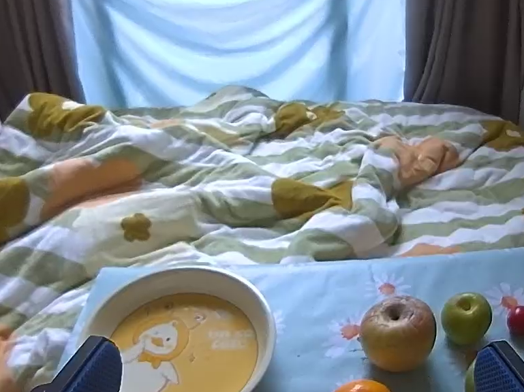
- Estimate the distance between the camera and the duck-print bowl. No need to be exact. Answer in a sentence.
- In camera coordinates, the duck-print bowl has a depth of 42 cm.
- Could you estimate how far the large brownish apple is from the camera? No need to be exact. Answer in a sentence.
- The large brownish apple appears at a camera distance of 35 cm.
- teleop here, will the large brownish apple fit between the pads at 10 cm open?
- yep
